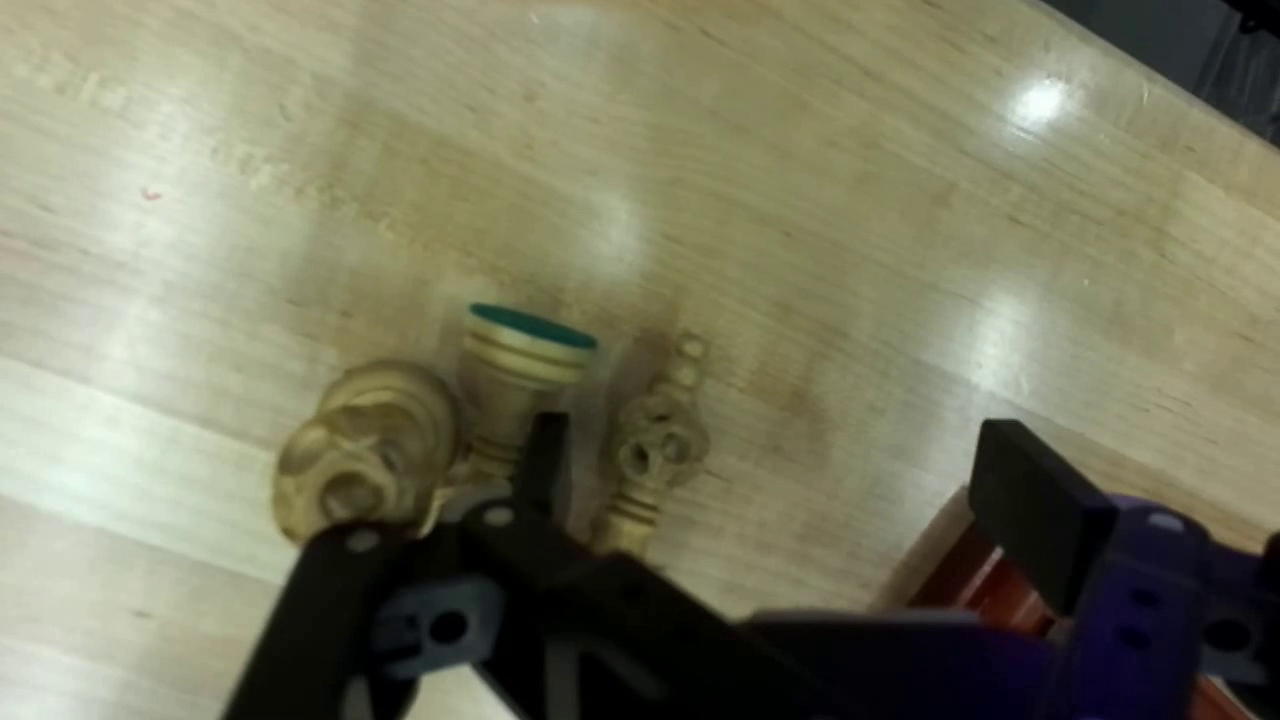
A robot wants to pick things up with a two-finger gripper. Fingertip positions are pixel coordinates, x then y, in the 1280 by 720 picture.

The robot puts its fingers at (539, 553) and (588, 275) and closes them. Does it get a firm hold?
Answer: No

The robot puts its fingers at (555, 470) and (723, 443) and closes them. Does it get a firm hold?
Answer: Yes

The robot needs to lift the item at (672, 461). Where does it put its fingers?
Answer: [[559, 417], [732, 442]]

